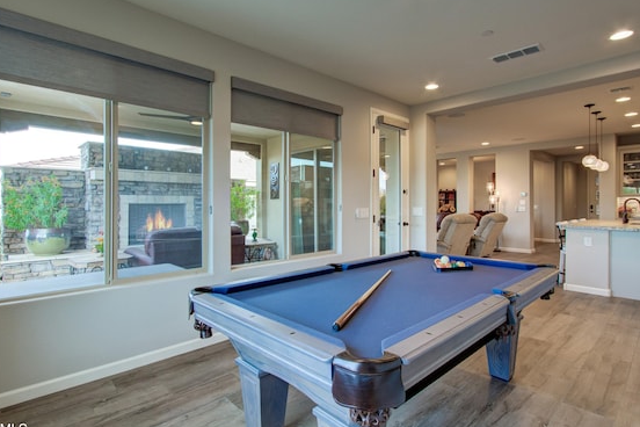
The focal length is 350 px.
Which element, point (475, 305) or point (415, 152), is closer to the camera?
point (475, 305)

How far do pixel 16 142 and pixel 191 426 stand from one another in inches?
81.2

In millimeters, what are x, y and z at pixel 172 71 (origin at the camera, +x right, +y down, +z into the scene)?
(-1165, -1119, 2731)

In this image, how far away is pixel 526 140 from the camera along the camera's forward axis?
815cm

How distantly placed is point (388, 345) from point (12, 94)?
2.67 meters

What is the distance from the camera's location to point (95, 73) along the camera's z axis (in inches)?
93.8

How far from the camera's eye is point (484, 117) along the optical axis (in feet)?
19.7

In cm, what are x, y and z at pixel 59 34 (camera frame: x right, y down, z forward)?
(-166, -114, 219)

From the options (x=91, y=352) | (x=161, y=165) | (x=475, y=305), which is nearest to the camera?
(x=475, y=305)

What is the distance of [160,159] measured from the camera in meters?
2.82

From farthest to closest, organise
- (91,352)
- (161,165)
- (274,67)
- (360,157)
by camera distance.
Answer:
1. (360,157)
2. (274,67)
3. (161,165)
4. (91,352)

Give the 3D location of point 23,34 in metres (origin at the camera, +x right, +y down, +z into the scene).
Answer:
(-1.80, -1.09, 2.10)

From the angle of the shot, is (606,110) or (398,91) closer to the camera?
(398,91)

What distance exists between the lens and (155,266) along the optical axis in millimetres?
2808

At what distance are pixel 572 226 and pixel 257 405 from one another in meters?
4.94

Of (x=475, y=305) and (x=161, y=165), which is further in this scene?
(x=161, y=165)

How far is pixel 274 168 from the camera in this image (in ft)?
12.3

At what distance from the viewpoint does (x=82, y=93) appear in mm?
2342

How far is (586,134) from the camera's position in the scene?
7.48m

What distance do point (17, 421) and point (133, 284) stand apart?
0.94m

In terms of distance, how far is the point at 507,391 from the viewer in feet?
7.51

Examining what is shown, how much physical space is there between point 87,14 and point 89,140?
842 mm

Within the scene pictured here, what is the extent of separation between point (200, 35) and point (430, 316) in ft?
9.14
